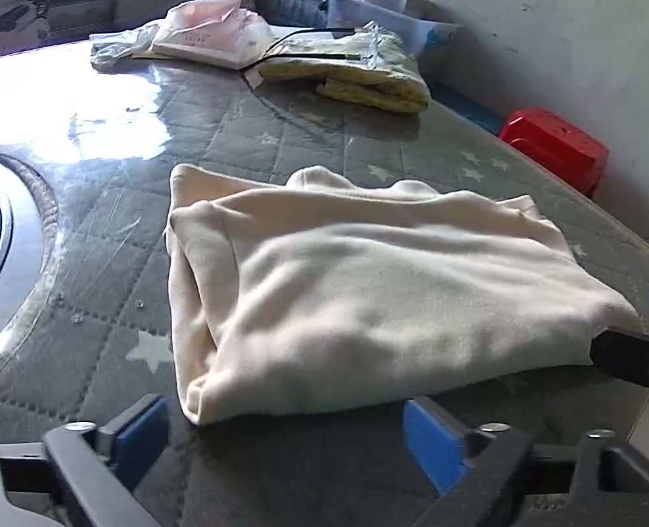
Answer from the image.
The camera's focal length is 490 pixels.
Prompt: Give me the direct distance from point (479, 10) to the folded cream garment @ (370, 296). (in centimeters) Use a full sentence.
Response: The segment joining point (479, 10) and the folded cream garment @ (370, 296) has a length of 167 cm.

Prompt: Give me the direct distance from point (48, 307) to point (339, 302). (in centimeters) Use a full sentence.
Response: The segment joining point (48, 307) and point (339, 302) has a length of 14 cm.

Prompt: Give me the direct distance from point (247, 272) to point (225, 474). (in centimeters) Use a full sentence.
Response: The segment joining point (247, 272) and point (225, 474) has a length of 10 cm.

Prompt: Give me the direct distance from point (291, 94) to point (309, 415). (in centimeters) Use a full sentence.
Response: The segment joining point (291, 94) and point (309, 415) has a length of 38 cm.

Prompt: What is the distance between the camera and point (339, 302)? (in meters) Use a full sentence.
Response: The z-distance from the camera to point (339, 302) is 0.23 m.

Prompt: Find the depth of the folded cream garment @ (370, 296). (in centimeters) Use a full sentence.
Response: The folded cream garment @ (370, 296) sits 24 cm from the camera.

